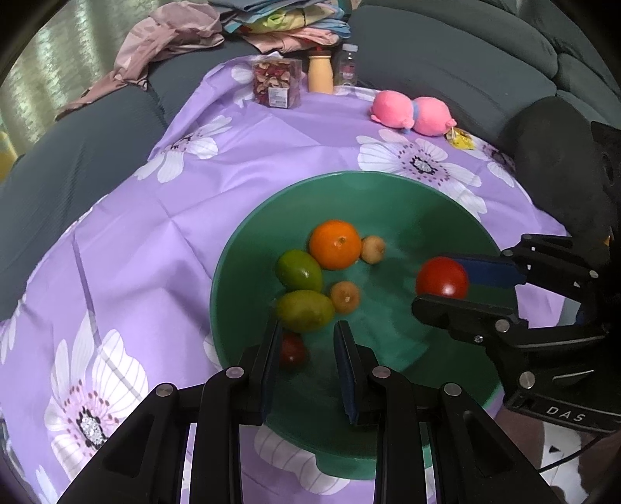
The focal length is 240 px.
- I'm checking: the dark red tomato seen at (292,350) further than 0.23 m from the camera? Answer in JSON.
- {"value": false}
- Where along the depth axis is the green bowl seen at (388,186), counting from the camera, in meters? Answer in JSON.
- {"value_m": 0.190}
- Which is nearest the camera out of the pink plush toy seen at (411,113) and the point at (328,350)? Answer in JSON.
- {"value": "point at (328,350)"}
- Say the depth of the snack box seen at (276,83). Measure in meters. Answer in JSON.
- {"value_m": 0.396}
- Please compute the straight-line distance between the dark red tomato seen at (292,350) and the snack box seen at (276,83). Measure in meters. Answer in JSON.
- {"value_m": 0.505}
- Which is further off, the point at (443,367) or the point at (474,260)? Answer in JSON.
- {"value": "point at (443,367)"}
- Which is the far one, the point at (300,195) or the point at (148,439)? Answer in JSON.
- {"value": "point at (300,195)"}
